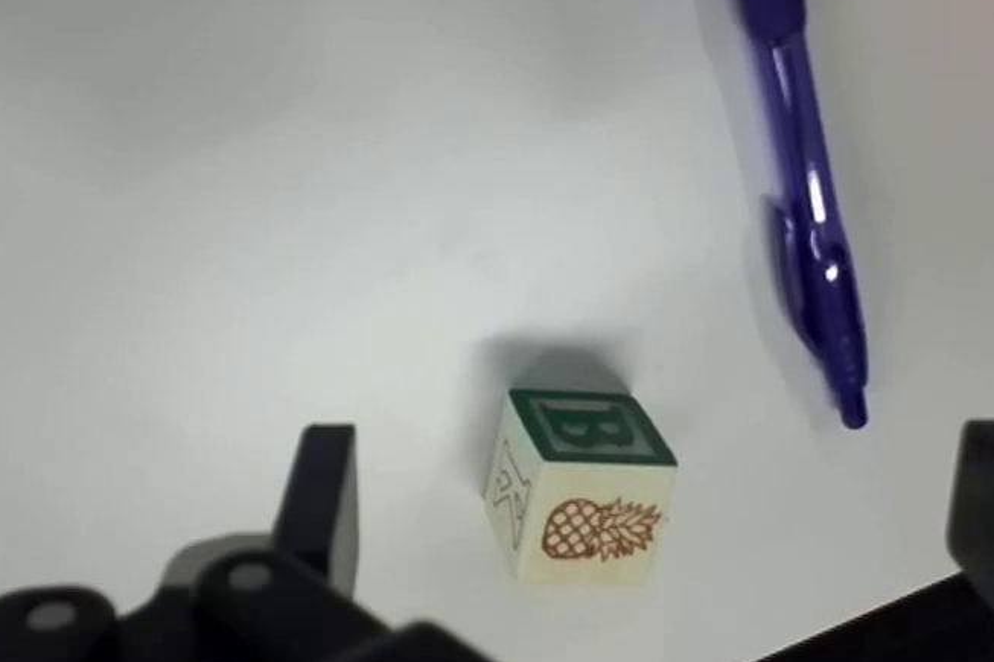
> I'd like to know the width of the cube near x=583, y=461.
Around 40 mm across.
